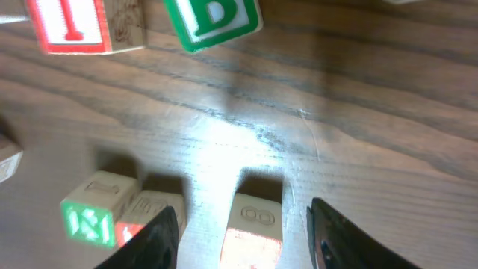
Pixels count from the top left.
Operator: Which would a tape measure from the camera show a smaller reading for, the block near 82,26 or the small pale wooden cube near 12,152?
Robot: the block
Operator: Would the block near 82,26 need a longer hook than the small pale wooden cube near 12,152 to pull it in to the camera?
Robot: no
